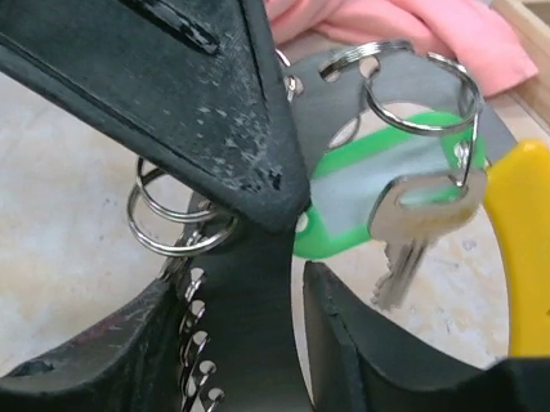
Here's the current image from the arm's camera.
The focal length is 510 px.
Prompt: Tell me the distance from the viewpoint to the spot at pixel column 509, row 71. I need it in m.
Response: The camera sees the spot at pixel column 509, row 71 at a depth of 0.374 meters.

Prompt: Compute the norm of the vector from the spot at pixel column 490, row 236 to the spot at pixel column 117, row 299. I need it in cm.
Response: distance from the spot at pixel column 490, row 236 to the spot at pixel column 117, row 299 is roughly 21.4 centimeters

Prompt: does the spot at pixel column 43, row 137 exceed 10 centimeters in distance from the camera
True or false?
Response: True

